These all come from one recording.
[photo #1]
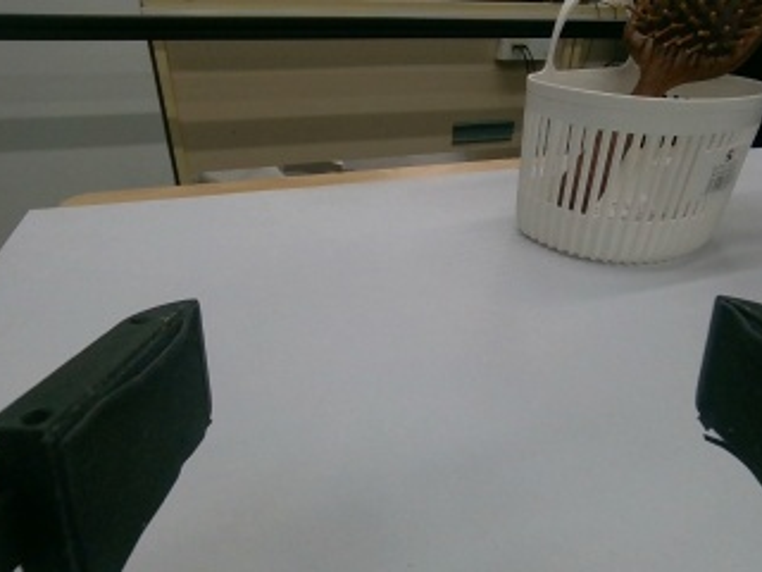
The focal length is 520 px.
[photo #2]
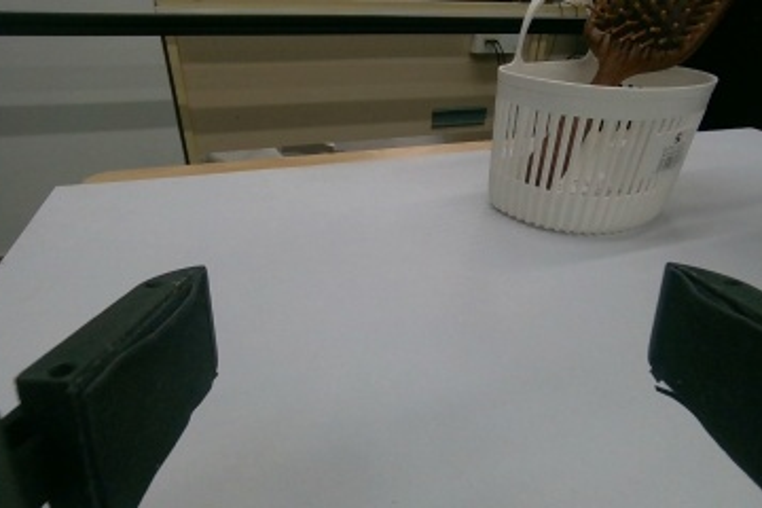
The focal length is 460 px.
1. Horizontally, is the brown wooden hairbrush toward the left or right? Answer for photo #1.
Right.
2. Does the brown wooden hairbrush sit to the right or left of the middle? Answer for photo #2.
Right.
